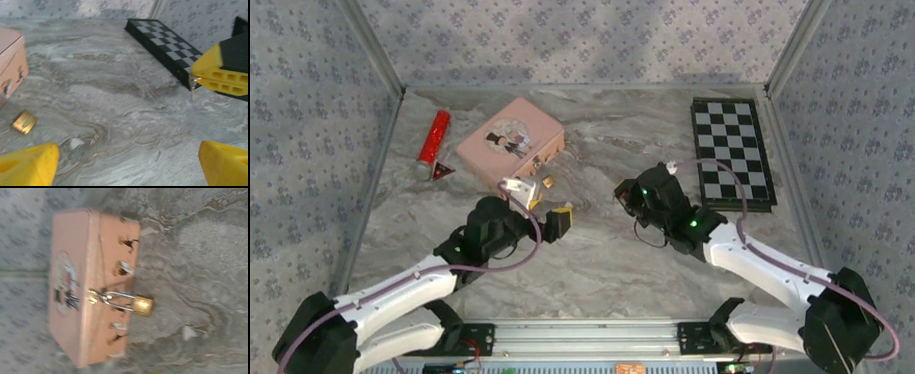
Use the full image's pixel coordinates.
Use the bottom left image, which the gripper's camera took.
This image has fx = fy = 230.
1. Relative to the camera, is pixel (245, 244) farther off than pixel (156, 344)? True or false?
false
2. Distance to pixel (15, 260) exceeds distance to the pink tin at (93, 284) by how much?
456 mm.
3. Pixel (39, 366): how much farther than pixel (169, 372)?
I'd say 410 mm.
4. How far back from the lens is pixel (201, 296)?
Maybe 266 mm.
